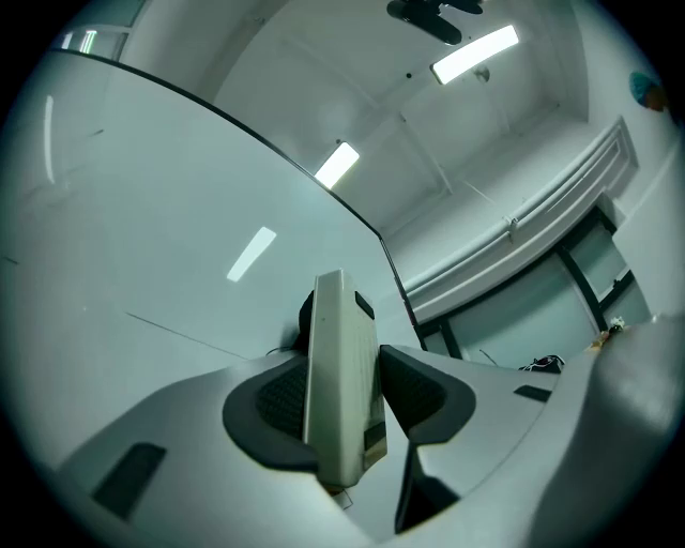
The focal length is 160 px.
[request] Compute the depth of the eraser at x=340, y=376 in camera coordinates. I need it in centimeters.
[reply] About 7.9 cm
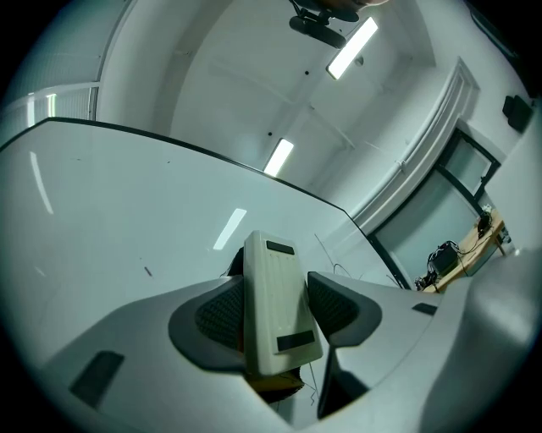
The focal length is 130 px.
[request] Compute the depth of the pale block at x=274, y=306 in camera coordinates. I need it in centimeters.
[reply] About 7.4 cm
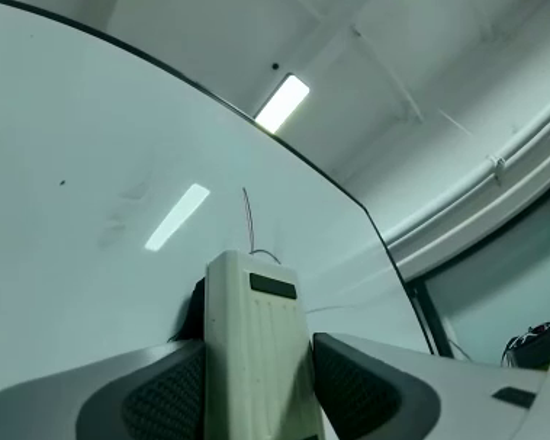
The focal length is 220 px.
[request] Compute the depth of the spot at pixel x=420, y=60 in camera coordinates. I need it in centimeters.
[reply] About 166.5 cm
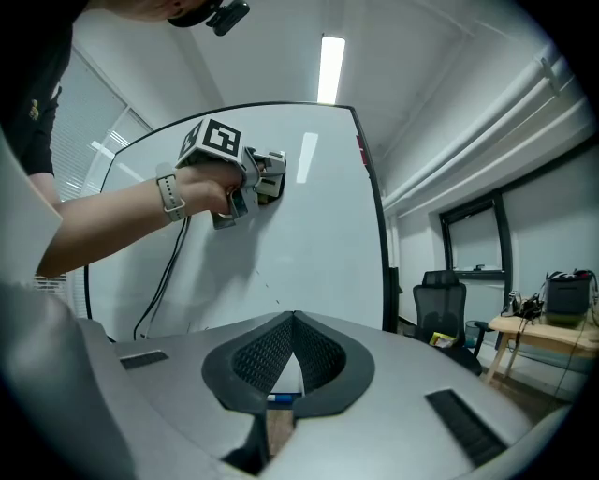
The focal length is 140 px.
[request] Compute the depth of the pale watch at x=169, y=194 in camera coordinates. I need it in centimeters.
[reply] About 14.1 cm
